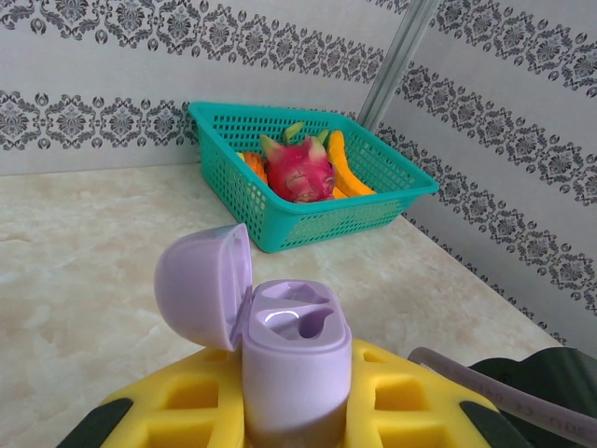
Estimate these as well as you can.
Operator: After a horizontal flip (left swapped with right), which half of the image would the domed lid be in, left or right?
Robot: Right.
Operator: If you covered the left half of this photo with your hand, would most of the domed lid still be visible?
Robot: No.
